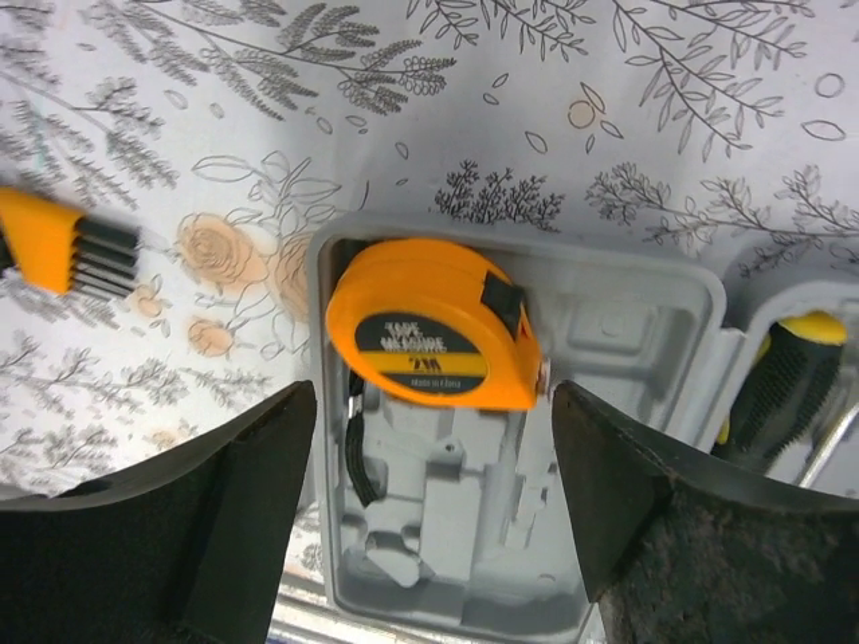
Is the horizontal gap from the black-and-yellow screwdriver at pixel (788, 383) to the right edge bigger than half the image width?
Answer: no
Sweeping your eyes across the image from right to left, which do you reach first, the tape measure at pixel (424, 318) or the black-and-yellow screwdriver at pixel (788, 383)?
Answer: the black-and-yellow screwdriver
